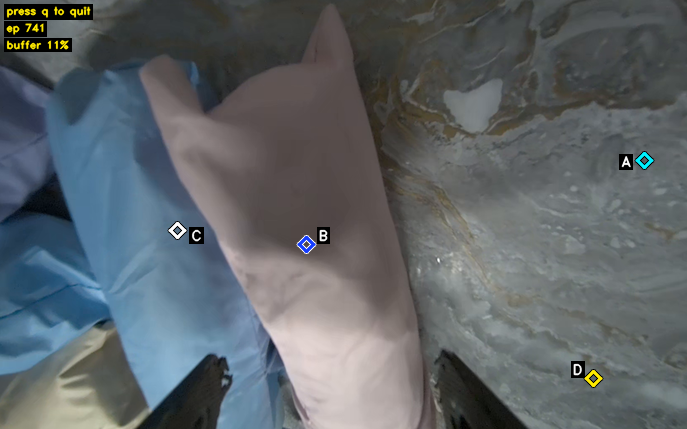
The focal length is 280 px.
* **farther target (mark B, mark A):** Mark A.
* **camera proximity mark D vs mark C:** Mark C.
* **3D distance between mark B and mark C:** 5cm.
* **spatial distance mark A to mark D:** 11cm.
